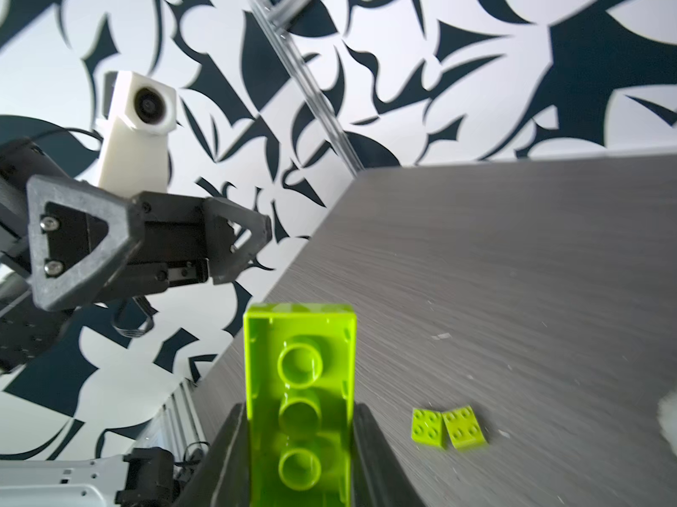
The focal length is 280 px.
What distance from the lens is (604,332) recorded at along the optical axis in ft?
1.087

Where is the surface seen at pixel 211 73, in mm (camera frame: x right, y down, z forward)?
(-282, -369, 599)

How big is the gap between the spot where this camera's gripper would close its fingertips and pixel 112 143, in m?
0.195

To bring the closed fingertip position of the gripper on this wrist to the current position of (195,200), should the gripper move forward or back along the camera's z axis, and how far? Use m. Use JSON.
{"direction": "forward", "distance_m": 0.116}

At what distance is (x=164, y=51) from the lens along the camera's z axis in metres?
0.539

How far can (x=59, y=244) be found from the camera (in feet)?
0.434

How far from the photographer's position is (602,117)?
46.4 centimetres

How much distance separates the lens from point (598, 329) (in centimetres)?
33.5

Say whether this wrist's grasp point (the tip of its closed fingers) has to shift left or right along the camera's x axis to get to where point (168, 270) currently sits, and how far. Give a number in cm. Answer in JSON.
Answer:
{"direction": "left", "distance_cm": 11.2}

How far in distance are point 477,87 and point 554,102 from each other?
117mm

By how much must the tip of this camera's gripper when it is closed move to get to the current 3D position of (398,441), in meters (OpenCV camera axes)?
(0.082, 0.164, 0.265)

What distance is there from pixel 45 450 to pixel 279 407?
0.824 meters

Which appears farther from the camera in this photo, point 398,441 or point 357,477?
point 398,441

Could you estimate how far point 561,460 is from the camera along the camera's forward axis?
0.286m

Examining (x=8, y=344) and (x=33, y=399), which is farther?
(x=33, y=399)

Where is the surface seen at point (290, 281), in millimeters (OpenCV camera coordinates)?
(-125, 65, 708)

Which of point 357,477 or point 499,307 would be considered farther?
point 499,307

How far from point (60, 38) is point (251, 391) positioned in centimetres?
69.9

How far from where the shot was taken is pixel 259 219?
0.628 feet

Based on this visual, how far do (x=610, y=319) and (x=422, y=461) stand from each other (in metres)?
0.246

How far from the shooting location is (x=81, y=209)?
12.3cm

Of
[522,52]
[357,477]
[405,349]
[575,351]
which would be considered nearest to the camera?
[357,477]

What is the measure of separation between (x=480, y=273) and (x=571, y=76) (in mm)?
292

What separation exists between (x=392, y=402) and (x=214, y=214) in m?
0.326

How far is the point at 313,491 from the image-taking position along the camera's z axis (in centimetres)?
8.1

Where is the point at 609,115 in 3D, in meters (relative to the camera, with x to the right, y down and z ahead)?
(0.384, -0.184, 0.459)

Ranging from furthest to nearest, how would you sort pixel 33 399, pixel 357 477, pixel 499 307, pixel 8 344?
pixel 33 399 > pixel 499 307 > pixel 8 344 > pixel 357 477
